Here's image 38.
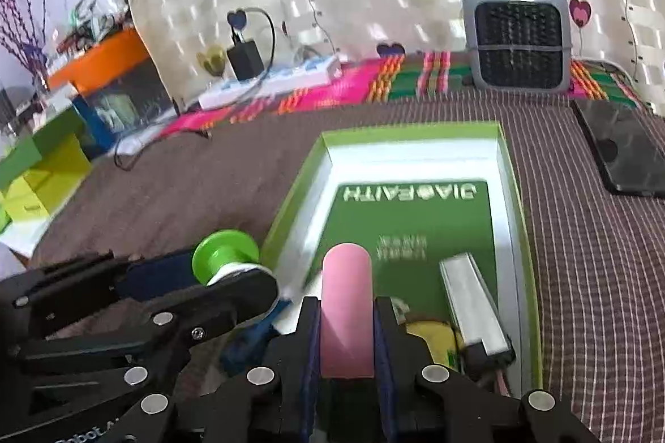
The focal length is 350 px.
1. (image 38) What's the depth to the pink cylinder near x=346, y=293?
Approximately 116 millimetres
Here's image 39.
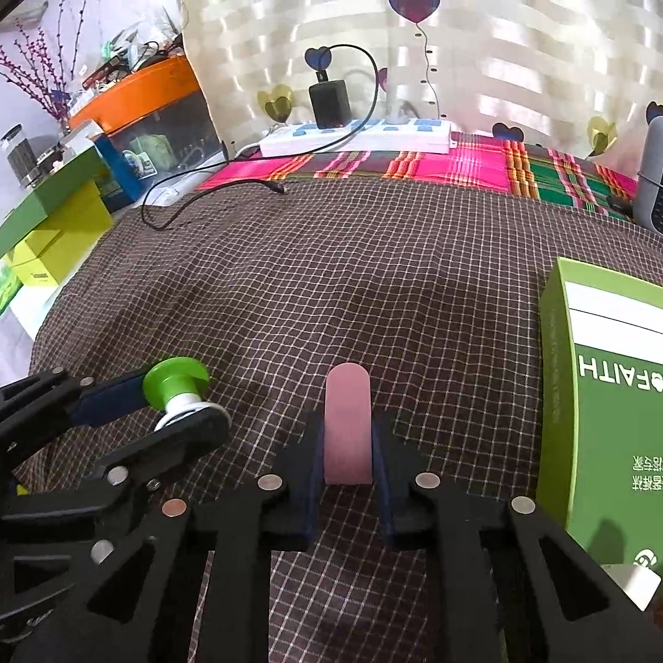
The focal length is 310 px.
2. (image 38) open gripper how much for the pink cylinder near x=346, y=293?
Approximately 17 millimetres
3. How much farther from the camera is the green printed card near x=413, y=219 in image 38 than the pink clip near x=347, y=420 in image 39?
123 millimetres
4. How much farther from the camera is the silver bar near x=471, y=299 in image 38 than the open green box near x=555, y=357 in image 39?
43 millimetres
